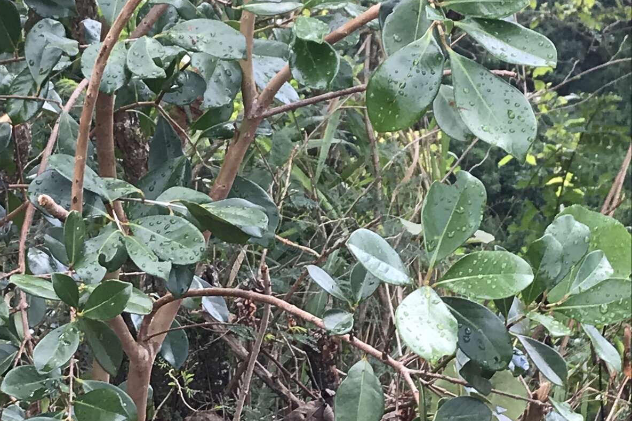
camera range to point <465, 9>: 89.4 centimetres
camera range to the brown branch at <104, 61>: 100.5 centimetres
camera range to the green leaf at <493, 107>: 86.5 centimetres
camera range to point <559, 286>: 102.4 centimetres
